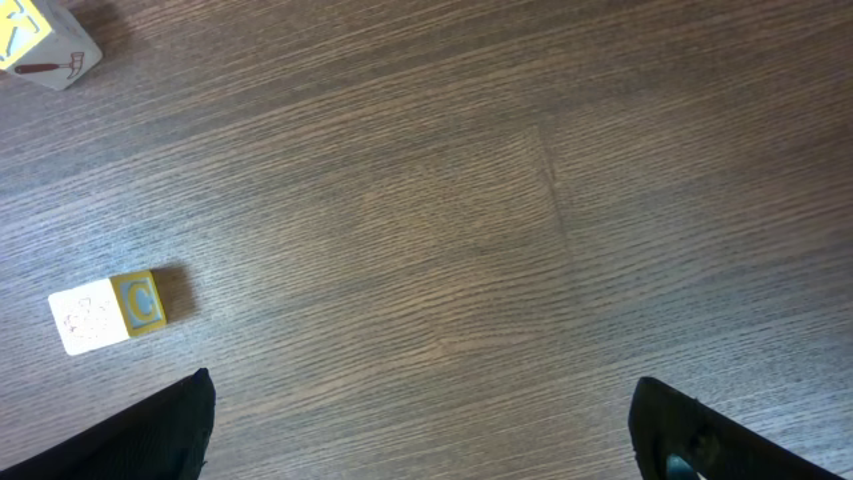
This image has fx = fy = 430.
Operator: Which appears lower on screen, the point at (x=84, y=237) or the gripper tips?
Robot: the gripper tips
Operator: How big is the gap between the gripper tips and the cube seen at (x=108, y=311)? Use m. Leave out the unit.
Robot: 0.173
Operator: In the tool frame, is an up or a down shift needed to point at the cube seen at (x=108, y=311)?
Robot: down
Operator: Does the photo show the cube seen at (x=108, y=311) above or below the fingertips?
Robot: above
